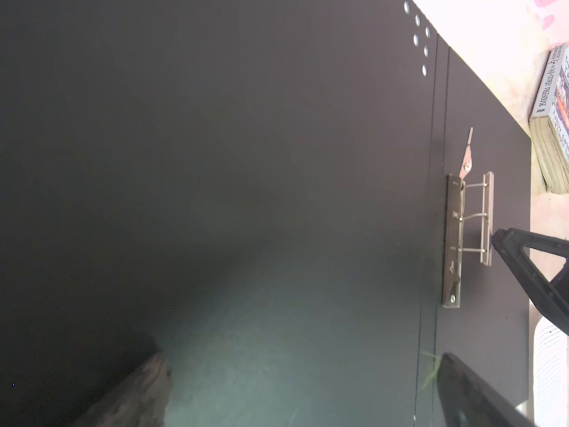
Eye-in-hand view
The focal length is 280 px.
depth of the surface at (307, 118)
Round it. About 0.14 m
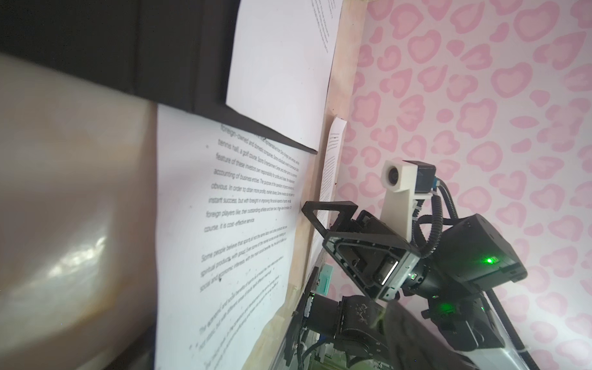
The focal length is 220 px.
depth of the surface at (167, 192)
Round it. About 0.08 m
